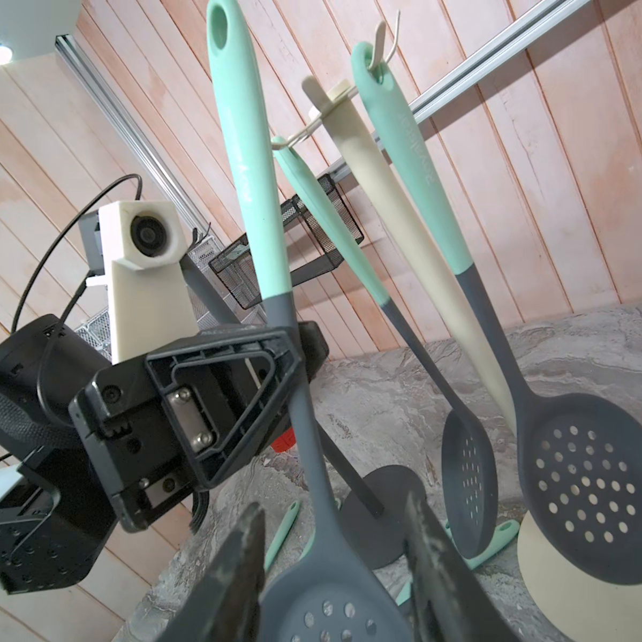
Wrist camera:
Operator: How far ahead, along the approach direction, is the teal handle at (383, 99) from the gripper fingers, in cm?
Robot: about 12.5 cm
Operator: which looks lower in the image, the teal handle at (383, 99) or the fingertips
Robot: the fingertips
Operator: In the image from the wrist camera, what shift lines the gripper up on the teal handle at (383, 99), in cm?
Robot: right 1.8 cm, up 9.8 cm
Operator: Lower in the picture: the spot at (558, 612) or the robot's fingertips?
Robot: the spot at (558, 612)
